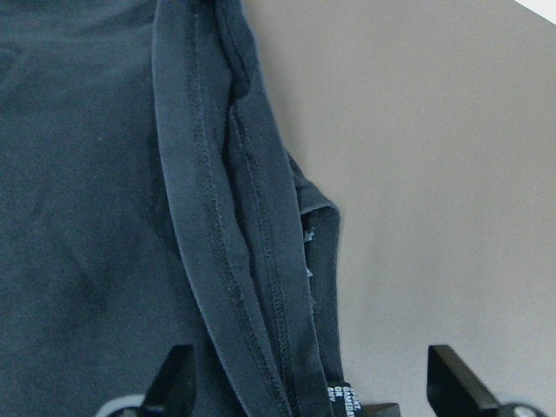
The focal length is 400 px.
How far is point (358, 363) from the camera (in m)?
0.219
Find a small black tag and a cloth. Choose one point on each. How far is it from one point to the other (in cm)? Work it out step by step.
Small black tag: at (339, 401), depth ≈ 20.9 cm
Cloth: at (162, 221), depth ≈ 22.5 cm
Offset across the image ≈ 13.4 cm
Depth offset = 22.5 - 20.9 = 1.6 cm
Straight-line distance = √(offset across the image² + depth offset²) = √(13.4² + 1.6²) = 13.5 cm
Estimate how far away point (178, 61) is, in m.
0.242
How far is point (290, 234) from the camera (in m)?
0.228
